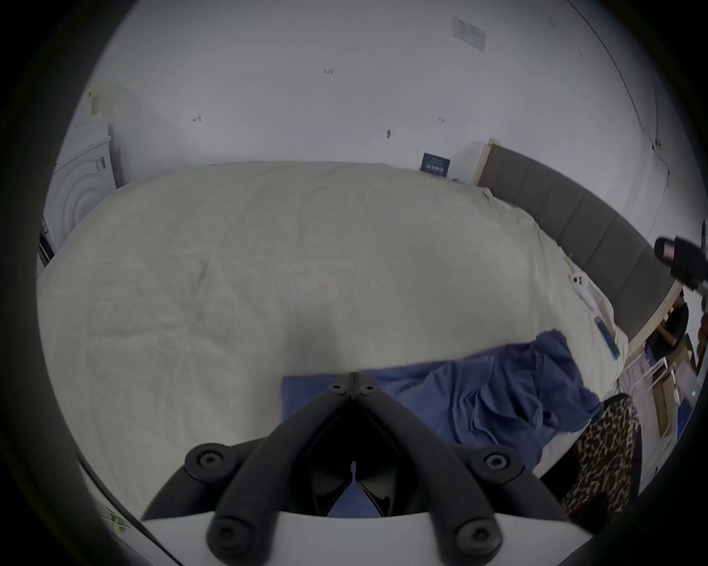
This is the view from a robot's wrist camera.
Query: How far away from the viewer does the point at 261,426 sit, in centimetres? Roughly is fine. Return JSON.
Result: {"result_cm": 15}
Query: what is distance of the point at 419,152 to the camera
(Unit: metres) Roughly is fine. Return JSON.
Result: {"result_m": 0.95}
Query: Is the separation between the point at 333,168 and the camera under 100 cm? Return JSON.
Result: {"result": true}
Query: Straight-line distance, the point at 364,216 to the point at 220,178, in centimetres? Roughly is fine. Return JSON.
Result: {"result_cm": 54}
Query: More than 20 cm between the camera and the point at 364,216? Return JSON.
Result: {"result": true}
